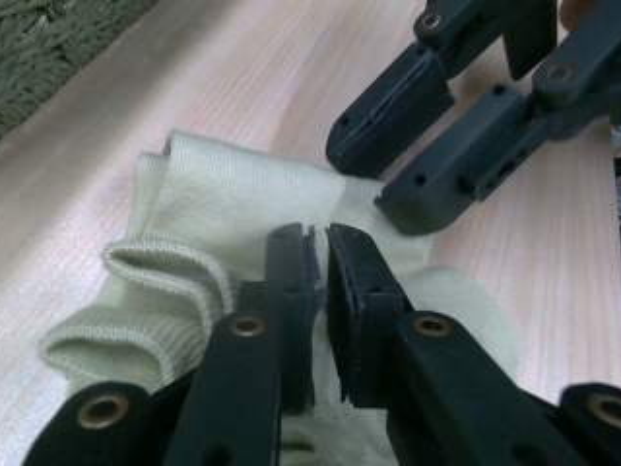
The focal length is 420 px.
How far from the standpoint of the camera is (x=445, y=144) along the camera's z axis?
0.090m

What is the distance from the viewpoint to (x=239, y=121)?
0.142 metres

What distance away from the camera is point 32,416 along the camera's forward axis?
0.276ft

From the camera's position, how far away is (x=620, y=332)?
146 mm

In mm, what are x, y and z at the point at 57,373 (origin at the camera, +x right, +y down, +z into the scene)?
(-52, 29, 82)

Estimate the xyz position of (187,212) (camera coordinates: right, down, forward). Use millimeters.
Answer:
(-30, -5, 101)

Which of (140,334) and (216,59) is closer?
(140,334)

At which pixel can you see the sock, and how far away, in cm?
(253, 208), 10.5 cm

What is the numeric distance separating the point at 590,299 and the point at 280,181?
4.58 inches

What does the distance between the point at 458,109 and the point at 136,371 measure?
6.27 inches

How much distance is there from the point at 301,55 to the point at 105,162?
9.0 centimetres

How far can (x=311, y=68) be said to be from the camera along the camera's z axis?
166 mm

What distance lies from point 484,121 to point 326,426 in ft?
0.233

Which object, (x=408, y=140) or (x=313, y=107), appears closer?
(x=408, y=140)

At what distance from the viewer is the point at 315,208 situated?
113 mm

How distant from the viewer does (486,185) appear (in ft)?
0.322

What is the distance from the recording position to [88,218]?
0.109 m

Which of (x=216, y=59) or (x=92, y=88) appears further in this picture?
(x=216, y=59)
